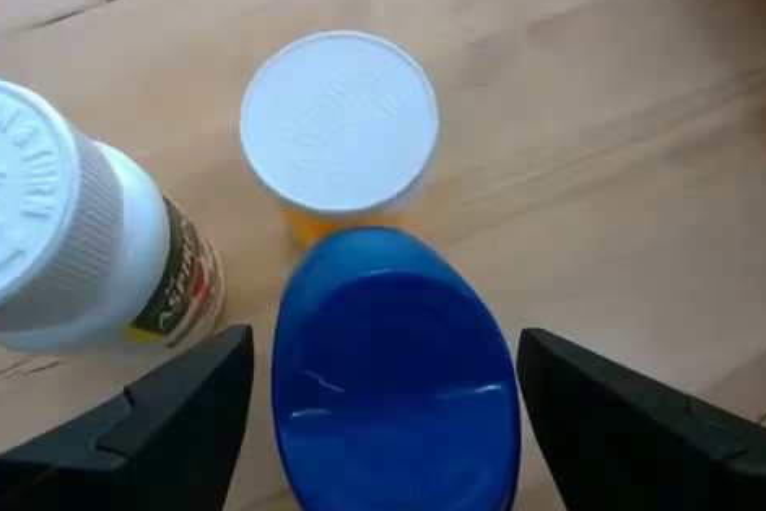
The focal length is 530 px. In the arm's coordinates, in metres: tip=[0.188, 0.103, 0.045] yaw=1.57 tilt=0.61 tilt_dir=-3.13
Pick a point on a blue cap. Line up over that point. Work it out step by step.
Blue cap: at (394, 368)
Spot straight below the gripper: (396, 353)
Error right in the image ≈ -0.002 m
Error up in the image ≈ -0.004 m
Image right, in the arm's axes = (cos(yaw), sin(yaw)) = (cos(1.57), sin(1.57)) = (0.001, 1.000)
Image up, in the arm's axes = (-sin(yaw), cos(yaw)) = (-1.000, 0.001)
Move = error right * image right + error up * image up = -0.002 * (0.001, 1.000) + (-0.004) * (-1.000, 0.001) = (0.004, -0.002) m
Goal = tip + move = (0.188, 0.103) + (0.004, -0.002) = (0.192, 0.101) m
Distance to move = sqrt(0.004^2 + (-0.002)^2) = 0.004 m
Lined up to begin with (within 0.02 m)? 0.004 < 0.02, so yes
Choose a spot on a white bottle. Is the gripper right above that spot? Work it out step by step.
White bottle: at (7, 235)
Spot straight below the gripper: (396, 353)
Error right in the image ≈ -0.065 m
Error up in the image ≈ 0.016 m
Image right, in the arm's axes = (cos(yaw), sin(yaw)) = (cos(1.57), sin(1.57)) = (0.001, 1.000)
Image up, in the arm's axes = (-sin(yaw), cos(yaw)) = (-1.000, 0.001)
Move = error right * image right + error up * image up = -0.065 * (0.001, 1.000) + 0.016 * (-1.000, 0.001) = (-0.016, -0.065) m
Goal = tip + move = (0.188, 0.103) + (-0.016, -0.065) = (0.172, 0.038) m
Distance to move = sqrt((-0.016)^2 + (-0.065)^2) = 0.067 m
Lined up (within 0.02 m)? 0.067 >= 0.02, so no
